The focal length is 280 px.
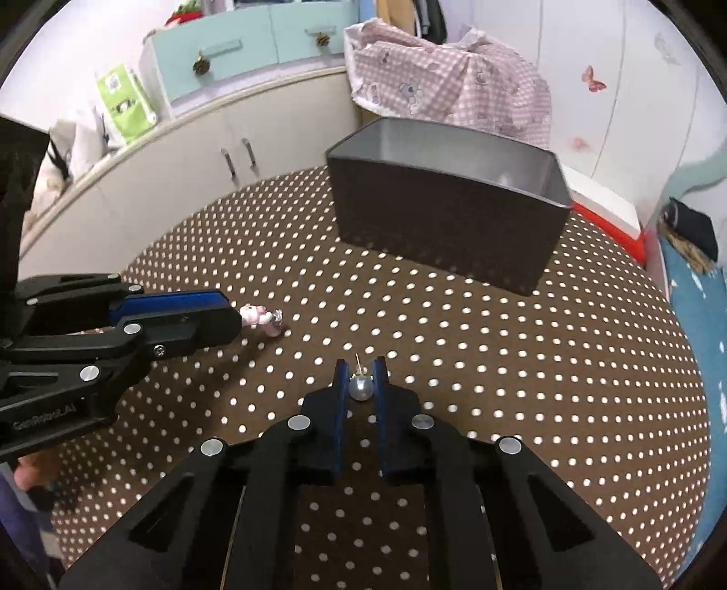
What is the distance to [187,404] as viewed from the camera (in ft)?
0.428

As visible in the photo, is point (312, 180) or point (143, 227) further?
point (143, 227)

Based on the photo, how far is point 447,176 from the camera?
12.4 cm

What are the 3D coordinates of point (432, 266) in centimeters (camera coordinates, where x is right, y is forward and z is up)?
(4.8, 17.8, 2.3)

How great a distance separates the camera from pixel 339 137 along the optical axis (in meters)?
0.888

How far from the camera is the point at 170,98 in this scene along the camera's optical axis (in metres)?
0.484

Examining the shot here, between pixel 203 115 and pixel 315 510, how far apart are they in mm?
812

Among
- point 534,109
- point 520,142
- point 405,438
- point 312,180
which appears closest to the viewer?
point 405,438

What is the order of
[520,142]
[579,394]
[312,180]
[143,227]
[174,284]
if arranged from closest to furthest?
[579,394] < [520,142] < [174,284] < [312,180] < [143,227]

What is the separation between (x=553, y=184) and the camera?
0.141 metres

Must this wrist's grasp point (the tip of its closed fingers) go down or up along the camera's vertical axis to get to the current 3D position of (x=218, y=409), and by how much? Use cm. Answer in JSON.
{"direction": "down", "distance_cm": 2.1}

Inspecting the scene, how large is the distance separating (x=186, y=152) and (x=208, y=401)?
2.329 ft

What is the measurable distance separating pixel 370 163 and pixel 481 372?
0.409 ft

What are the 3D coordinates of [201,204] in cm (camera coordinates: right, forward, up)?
(-44.0, 66.7, 27.4)

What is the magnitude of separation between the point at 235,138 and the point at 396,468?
83.2 cm

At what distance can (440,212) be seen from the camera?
5.65 inches

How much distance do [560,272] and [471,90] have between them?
25.41 inches

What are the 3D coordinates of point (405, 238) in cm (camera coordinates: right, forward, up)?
(2.9, 17.1, 4.0)

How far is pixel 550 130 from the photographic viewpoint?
833 millimetres

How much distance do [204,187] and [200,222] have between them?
539 mm

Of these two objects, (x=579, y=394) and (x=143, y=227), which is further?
(x=143, y=227)

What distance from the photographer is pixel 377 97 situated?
2.396ft

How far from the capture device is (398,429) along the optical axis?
7.7 centimetres

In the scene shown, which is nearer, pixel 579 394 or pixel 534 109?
pixel 579 394

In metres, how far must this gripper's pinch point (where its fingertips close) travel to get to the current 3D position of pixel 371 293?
0.058

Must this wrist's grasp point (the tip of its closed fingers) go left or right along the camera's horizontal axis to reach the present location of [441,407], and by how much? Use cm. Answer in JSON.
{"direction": "right", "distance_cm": 3.8}

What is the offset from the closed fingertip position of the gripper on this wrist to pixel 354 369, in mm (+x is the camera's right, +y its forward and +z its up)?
(-3, 10, 3)
